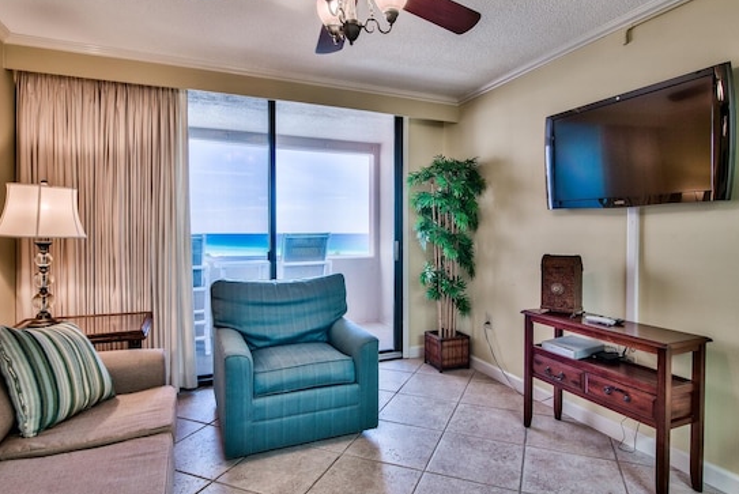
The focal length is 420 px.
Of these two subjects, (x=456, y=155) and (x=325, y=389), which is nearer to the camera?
(x=325, y=389)

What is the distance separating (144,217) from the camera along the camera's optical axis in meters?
3.12

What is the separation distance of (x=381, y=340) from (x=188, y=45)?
3085 millimetres

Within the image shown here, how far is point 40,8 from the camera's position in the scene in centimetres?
239

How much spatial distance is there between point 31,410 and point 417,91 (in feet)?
11.3

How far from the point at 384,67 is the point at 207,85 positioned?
1334 mm

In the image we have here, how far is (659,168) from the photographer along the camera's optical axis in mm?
2163

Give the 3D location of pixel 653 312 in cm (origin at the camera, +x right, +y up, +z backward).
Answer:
(159, -37, -231)

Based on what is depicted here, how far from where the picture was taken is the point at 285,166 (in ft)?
12.6

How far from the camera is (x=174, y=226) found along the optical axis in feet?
10.4

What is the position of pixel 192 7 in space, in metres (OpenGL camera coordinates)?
(-0.99, 1.34, -2.36)

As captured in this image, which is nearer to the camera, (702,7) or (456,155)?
(702,7)

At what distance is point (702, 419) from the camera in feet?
6.34

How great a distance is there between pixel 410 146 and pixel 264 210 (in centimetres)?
150

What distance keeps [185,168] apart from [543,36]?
2.69 m

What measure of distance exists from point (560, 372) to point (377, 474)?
1.19 m

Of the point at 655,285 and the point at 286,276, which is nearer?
the point at 655,285

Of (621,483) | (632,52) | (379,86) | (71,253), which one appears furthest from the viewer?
(379,86)

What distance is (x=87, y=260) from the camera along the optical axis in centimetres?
299

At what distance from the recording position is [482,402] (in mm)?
3044

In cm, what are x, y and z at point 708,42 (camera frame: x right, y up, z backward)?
(168, 101, -205)

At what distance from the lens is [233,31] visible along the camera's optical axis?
105 inches

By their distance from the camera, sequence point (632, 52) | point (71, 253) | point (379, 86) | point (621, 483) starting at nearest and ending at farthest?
point (621, 483) < point (632, 52) < point (71, 253) < point (379, 86)
